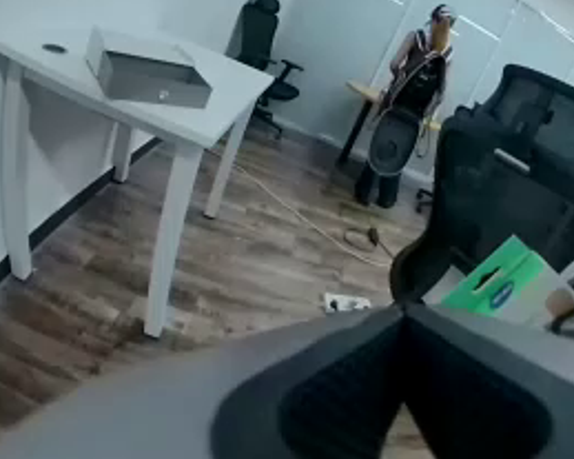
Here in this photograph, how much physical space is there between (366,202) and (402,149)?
57.1 cm

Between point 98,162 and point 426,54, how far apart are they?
6.091 ft

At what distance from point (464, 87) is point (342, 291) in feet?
8.09

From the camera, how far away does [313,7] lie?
255.4 cm

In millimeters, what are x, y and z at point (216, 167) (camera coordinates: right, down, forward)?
(-444, -370, 2116)

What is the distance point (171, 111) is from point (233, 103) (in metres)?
0.23

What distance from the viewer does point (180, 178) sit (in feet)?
2.54

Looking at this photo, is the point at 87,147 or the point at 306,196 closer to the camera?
the point at 87,147

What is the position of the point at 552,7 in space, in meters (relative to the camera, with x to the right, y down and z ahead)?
(2.528, -2.139, 2.088)

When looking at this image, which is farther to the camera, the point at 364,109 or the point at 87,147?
the point at 364,109

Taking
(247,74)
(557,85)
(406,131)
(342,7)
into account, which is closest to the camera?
(557,85)

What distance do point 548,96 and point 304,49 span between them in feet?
8.89

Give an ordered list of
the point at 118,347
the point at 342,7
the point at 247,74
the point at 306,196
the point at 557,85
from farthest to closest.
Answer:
the point at 342,7, the point at 306,196, the point at 247,74, the point at 118,347, the point at 557,85

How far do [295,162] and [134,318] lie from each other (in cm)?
175.6

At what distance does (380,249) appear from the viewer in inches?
77.84

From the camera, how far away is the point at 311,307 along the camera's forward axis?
1.46 metres

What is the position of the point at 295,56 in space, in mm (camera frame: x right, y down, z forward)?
(15, -1552, 2821)

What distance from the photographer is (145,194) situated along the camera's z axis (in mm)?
1659

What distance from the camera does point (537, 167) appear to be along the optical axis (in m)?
0.51

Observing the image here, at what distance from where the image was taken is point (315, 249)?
1.79 meters

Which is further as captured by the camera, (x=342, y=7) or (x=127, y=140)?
(x=342, y=7)

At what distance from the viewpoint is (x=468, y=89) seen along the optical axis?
2.72 m

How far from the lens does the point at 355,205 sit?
2363 mm
